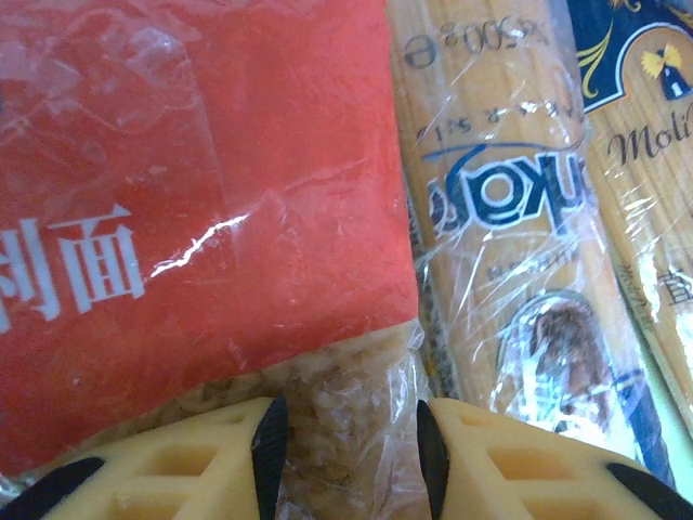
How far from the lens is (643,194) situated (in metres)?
0.164

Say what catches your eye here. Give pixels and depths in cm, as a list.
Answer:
- yellow spaghetti pack [487, 195]: 11.6 cm
- red bag [205, 195]: 6.8 cm

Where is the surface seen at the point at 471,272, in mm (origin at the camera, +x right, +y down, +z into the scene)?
(34, 4, 117)

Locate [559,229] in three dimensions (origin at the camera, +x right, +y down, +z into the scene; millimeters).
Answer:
(59, -9, 118)

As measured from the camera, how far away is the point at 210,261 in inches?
2.74

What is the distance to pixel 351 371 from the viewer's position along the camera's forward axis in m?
0.087

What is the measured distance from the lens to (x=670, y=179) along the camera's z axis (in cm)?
16.3

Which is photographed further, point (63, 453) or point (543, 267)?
point (543, 267)

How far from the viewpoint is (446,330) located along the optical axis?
0.120m

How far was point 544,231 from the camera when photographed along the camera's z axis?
117 millimetres

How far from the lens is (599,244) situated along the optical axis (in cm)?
12.4

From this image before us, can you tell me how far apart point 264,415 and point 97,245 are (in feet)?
0.135

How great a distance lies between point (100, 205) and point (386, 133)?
0.051 metres

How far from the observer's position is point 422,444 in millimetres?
86

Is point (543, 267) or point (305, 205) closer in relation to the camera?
point (305, 205)

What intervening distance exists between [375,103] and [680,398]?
0.594 ft

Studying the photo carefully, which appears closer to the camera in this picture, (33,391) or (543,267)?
(33,391)

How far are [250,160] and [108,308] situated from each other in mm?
32
